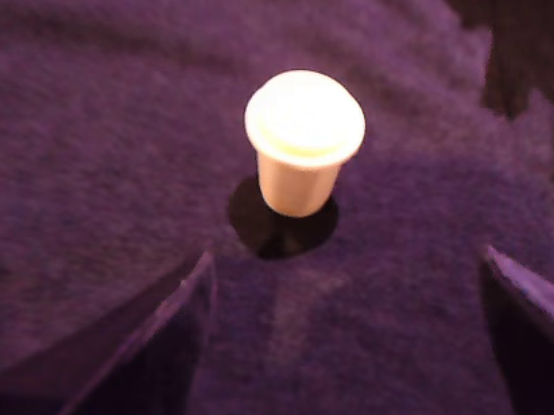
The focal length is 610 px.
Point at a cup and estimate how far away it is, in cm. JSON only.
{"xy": [305, 123], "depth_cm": 18.3}
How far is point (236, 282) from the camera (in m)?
0.19
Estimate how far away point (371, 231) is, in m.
0.20
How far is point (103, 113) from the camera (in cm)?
22.6
